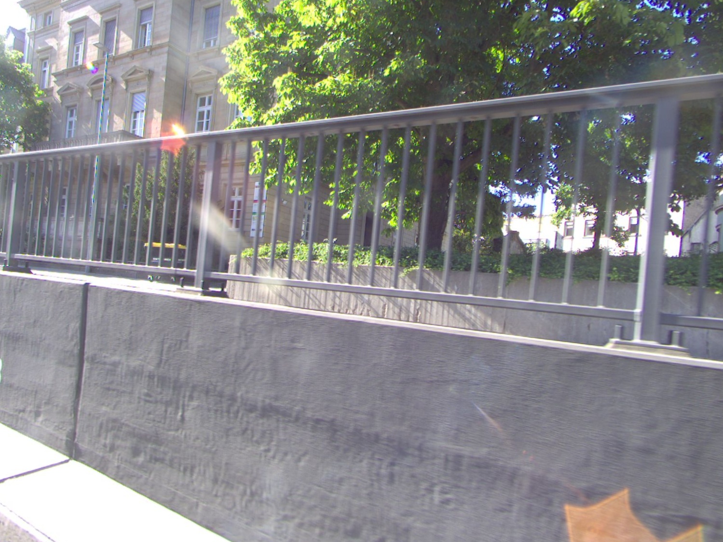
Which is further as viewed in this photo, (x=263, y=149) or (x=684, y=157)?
(x=263, y=149)

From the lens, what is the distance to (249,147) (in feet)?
9.23

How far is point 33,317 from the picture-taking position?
10.5ft

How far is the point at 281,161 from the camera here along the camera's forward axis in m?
2.72

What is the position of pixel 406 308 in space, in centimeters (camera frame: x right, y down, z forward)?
(74, 61, 806)

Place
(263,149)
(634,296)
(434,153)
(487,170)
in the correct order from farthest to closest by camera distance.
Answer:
1. (634,296)
2. (263,149)
3. (434,153)
4. (487,170)

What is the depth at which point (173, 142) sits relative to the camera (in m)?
3.10

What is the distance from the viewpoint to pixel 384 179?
2.51 m

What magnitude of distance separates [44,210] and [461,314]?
5894 millimetres

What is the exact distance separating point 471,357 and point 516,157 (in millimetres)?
4228

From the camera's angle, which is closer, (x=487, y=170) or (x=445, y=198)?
(x=487, y=170)

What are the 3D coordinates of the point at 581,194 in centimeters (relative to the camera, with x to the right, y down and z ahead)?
(92, -31, 208)

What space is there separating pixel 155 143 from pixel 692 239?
192ft

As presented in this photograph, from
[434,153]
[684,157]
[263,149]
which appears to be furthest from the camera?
[263,149]

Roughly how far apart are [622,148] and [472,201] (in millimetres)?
12157

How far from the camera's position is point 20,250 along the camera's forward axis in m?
3.96

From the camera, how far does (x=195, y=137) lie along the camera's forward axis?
3.03 meters

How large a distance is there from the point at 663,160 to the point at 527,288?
18.5 feet

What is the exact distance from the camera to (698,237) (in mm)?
51240

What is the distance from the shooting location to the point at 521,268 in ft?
25.6

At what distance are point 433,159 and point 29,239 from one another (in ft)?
11.6

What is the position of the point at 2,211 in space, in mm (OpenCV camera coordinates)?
(-3382, -536, 4267)

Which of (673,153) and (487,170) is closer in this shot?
(673,153)
